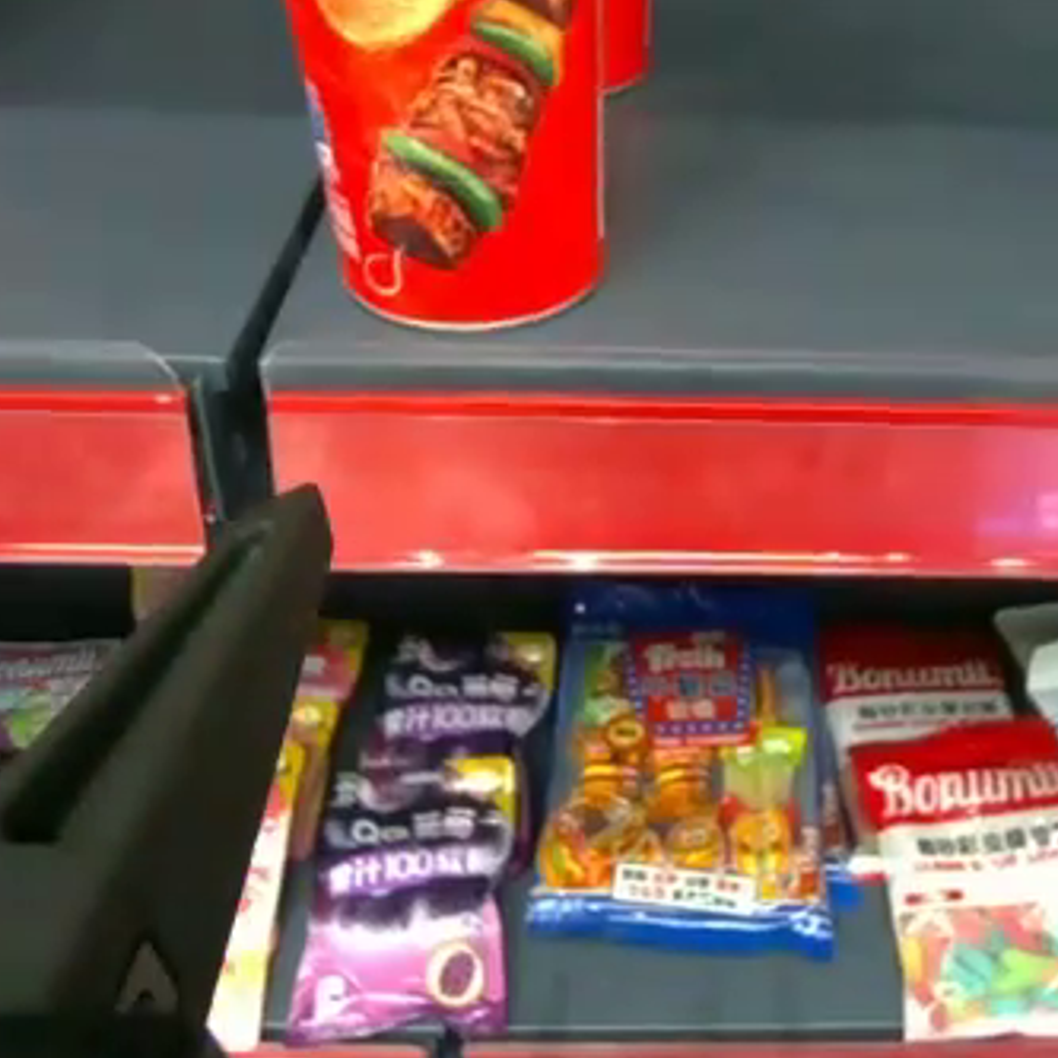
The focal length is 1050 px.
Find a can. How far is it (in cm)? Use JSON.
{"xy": [452, 68], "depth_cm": 20.4}
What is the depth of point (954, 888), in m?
0.56
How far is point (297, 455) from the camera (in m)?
0.23
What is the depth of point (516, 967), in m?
0.55
